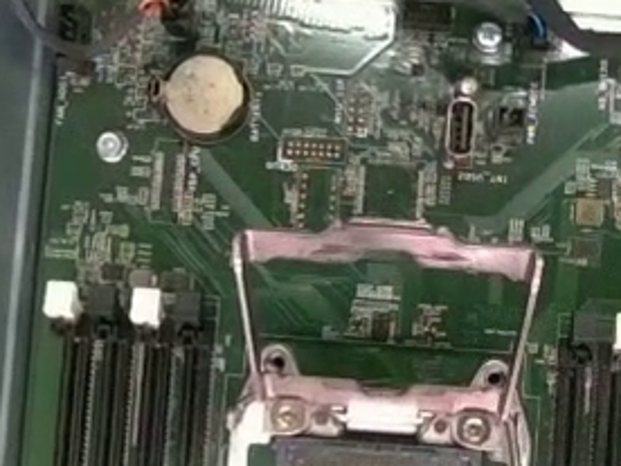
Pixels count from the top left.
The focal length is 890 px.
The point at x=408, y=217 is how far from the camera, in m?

about 0.230 m

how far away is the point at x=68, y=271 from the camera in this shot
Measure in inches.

about 9.4 in

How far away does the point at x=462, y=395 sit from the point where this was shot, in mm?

about 214 mm

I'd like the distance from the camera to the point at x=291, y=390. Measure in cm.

about 22.2 cm

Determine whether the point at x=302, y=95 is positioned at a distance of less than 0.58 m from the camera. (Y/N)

Y

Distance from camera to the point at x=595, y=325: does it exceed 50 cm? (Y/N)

N

